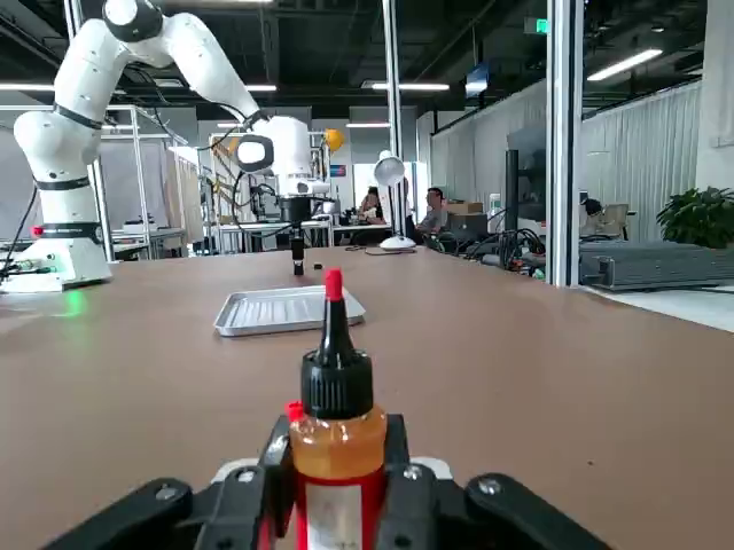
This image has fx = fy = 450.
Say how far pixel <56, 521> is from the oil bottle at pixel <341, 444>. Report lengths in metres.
0.199 m

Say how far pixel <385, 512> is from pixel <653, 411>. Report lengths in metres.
0.300 m

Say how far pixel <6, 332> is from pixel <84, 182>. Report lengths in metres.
0.545 m

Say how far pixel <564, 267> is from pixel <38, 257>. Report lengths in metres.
1.116 m

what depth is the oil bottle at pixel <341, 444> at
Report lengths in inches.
4.8 in

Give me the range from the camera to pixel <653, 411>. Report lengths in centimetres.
31.0 cm

